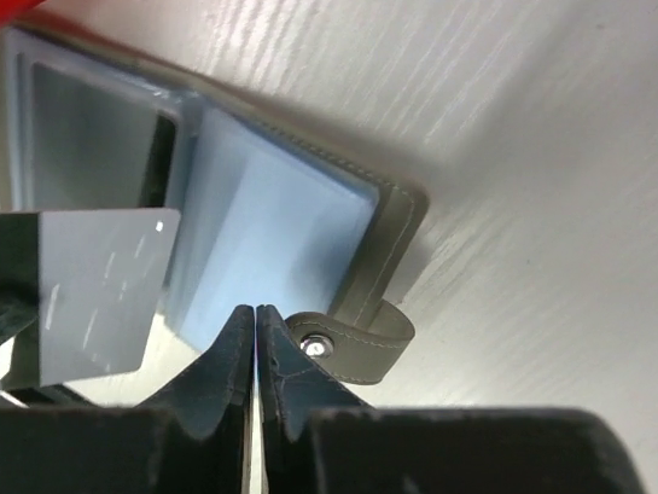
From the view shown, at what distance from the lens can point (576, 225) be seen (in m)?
0.157

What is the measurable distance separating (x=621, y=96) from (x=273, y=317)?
3.96 inches

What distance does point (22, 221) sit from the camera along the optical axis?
12.6 centimetres

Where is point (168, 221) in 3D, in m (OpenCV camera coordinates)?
(-0.048, -0.007, 0.150)

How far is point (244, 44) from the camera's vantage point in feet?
0.500

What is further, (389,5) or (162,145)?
(162,145)

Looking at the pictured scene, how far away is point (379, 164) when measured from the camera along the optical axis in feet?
0.529

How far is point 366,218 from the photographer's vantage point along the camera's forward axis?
152 mm

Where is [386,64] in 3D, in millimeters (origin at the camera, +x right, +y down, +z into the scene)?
(15, -50, 146)

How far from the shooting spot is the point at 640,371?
0.175 metres

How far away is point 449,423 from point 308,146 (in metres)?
0.131

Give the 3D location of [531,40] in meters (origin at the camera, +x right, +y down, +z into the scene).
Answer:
(0.049, -0.051, 0.136)

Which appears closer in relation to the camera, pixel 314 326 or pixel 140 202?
pixel 314 326

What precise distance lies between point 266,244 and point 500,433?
0.462 feet

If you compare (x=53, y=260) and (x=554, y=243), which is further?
(x=554, y=243)

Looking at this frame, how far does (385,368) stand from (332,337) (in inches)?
0.90

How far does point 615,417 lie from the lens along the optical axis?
0.613 ft

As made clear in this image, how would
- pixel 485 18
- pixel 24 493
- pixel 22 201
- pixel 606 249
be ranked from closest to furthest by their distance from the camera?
pixel 24 493
pixel 485 18
pixel 606 249
pixel 22 201

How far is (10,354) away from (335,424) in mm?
153

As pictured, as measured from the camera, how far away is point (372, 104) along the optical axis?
0.153m

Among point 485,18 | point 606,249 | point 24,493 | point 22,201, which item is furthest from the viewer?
point 22,201

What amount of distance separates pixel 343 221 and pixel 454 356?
0.071 m

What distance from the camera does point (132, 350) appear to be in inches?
6.90
